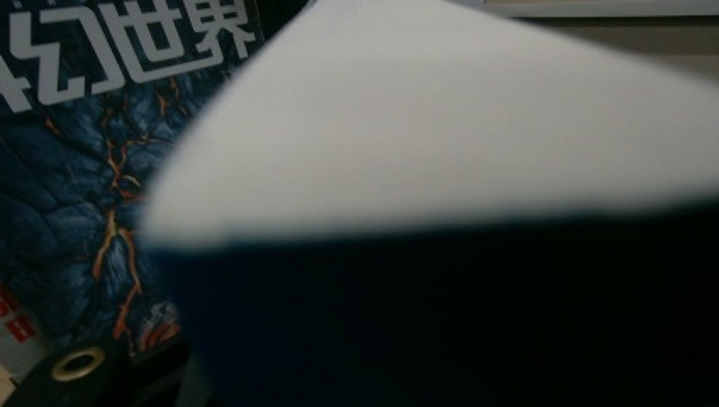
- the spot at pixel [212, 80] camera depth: 9.3 in
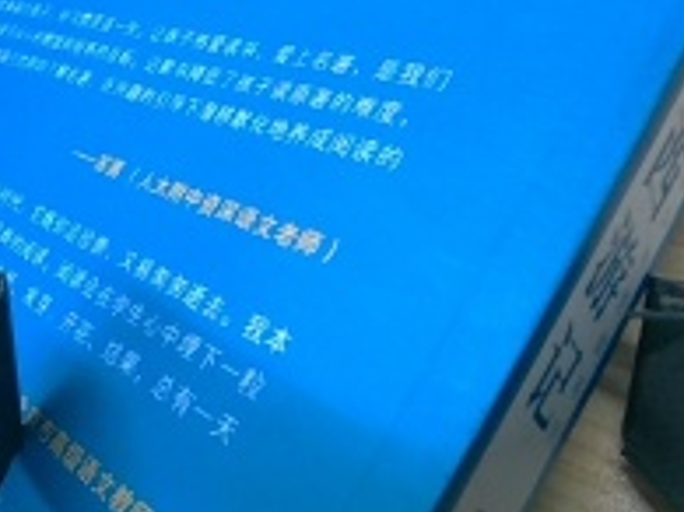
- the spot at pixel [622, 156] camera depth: 3.1 in
